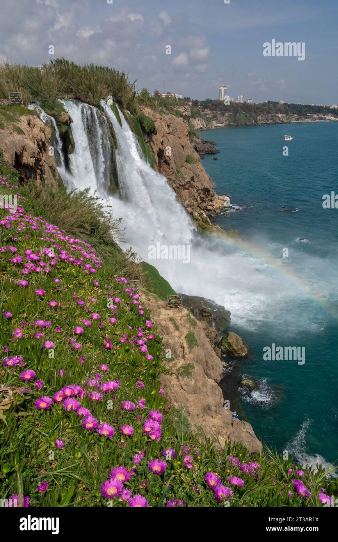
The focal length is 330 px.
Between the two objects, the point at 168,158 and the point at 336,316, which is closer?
the point at 336,316

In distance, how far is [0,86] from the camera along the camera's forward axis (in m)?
14.5

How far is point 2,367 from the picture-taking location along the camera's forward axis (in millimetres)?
2936

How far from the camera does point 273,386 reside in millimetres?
14133

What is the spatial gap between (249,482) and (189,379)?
15.2 feet

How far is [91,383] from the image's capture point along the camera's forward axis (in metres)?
3.16

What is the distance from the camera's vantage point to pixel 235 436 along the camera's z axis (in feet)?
20.4

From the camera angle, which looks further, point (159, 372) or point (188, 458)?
point (159, 372)

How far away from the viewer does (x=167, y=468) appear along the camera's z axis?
2637mm

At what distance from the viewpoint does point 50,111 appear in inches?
608

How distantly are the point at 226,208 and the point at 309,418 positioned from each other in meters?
29.6

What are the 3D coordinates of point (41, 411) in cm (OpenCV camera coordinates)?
(-104, 114, 272)

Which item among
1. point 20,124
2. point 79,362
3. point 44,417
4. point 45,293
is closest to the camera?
point 44,417

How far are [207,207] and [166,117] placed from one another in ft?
33.6

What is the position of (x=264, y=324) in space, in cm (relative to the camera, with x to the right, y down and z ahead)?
(518, 289, 1814)

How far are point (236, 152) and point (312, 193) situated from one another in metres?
40.2

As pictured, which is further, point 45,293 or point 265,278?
point 265,278

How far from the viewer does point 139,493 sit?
92.6 inches

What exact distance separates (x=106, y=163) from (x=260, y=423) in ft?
49.2

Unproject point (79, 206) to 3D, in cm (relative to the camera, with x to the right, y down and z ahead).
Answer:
(-270, -194, 1011)

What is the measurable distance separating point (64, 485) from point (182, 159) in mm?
33816

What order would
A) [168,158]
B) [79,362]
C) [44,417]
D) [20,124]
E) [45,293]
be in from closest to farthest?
[44,417] < [79,362] < [45,293] < [20,124] < [168,158]

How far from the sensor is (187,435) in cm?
322
